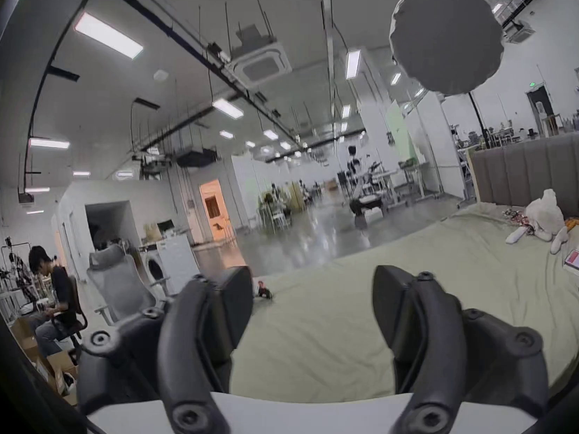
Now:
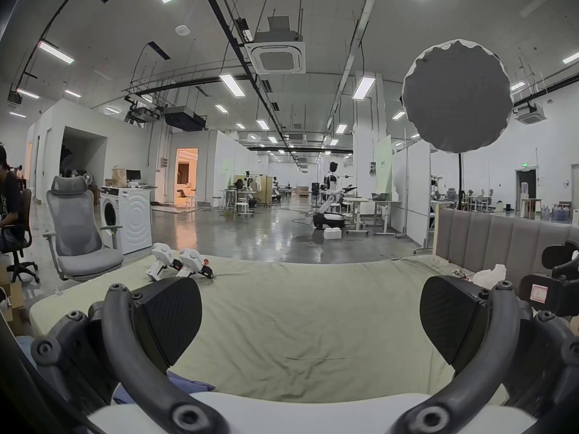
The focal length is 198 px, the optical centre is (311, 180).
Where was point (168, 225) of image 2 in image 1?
[214, 260]
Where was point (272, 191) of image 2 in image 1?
[302, 195]
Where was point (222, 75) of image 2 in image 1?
[215, 103]
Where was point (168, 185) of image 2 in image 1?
[202, 223]
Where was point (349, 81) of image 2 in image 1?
[337, 63]
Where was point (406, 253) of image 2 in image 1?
[451, 210]
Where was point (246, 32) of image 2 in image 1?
[221, 54]
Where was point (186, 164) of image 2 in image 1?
[213, 198]
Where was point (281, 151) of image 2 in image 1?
[297, 153]
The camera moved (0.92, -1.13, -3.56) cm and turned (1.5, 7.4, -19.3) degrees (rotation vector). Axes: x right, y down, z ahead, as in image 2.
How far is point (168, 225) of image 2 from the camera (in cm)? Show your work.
Match in image 1: (214, 260)
Lens distortion: too large to triangulate
Depth ≈ 374.7 cm
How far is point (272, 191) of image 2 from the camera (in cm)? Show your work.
Match in image 1: (302, 195)
Lens distortion: small
With the camera's turn undone = (302, 195) rotated by (-1.5, -7.4, 19.3) degrees = (271, 192)
Parallax in x = 271 - 272 = -1 px, too small to triangulate
Depth ≈ 779.8 cm
